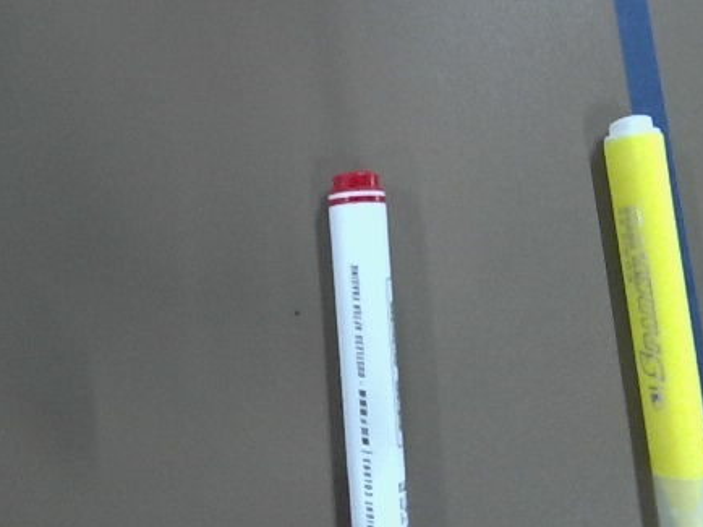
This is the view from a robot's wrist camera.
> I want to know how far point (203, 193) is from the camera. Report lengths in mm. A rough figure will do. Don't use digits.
two hundred eight millimetres
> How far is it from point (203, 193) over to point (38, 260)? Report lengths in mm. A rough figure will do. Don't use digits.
forty-eight millimetres
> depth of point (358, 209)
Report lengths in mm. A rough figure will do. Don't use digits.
one hundred ninety-seven millimetres
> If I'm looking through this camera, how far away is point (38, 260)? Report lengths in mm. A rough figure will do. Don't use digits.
two hundred four millimetres
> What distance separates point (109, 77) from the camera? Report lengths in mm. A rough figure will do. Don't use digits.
two hundred seven millimetres
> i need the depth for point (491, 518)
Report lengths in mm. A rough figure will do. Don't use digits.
two hundred ten millimetres
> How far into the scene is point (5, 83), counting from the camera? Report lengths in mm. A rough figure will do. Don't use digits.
two hundred five millimetres
